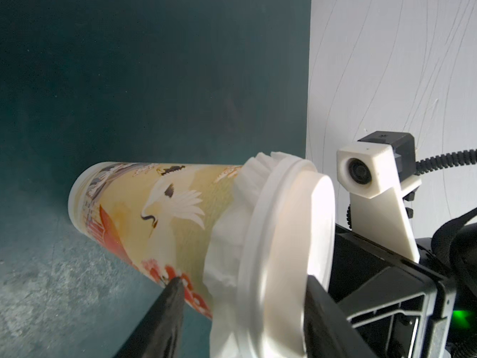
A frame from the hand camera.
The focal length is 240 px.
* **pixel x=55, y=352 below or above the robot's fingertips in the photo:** Below.
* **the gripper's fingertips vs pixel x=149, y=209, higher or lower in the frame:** Lower.
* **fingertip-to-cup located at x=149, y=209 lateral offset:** Left by 4.8 cm.
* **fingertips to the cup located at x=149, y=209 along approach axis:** 3.7 cm.
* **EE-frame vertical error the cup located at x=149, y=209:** Up by 1.1 cm.
